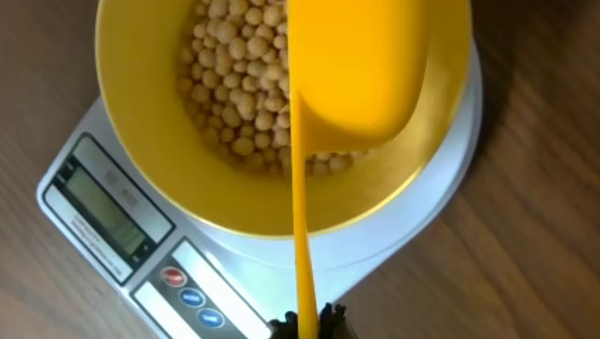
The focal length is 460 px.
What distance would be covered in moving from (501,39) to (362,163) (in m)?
0.091

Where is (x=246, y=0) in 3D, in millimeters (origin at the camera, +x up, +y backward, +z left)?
(64, -175, 20)

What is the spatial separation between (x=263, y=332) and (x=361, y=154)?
110mm

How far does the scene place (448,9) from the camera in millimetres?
128

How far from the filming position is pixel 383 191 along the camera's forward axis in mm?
141

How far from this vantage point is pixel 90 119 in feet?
0.748

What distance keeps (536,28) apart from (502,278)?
0.114 metres

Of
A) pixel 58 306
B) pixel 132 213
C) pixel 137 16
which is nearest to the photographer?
pixel 137 16

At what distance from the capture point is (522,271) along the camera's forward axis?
213mm

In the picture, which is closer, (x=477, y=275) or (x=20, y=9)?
(x=477, y=275)

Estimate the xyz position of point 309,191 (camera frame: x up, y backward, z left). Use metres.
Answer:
(-0.008, -0.170, -0.004)

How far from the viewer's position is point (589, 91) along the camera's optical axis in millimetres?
197

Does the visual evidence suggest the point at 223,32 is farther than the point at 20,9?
No

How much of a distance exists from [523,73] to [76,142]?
0.217m

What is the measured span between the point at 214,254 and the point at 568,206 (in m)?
0.167

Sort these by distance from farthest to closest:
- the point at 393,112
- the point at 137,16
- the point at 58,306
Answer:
the point at 58,306
the point at 137,16
the point at 393,112

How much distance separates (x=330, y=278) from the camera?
0.687ft

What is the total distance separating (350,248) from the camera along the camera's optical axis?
0.192 metres

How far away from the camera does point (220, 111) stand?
184 millimetres

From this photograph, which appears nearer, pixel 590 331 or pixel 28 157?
pixel 590 331

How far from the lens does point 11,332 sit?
288 millimetres

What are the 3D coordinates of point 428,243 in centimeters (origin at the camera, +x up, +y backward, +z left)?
(-3.6, -22.1, -6.3)

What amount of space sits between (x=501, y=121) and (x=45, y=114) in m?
0.242
